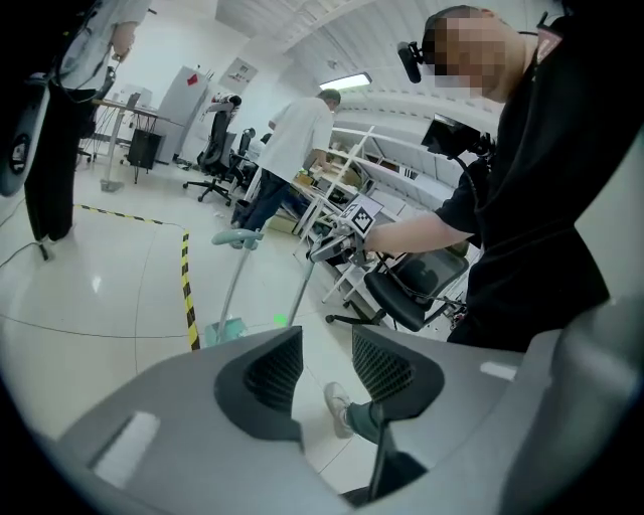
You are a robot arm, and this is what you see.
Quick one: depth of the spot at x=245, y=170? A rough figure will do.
91 inches

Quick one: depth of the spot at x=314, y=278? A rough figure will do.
65 inches

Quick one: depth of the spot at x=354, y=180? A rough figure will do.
87 inches

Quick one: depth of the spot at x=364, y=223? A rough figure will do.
15 inches

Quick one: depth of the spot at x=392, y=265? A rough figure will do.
54 inches

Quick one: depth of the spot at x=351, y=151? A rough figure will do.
76 inches

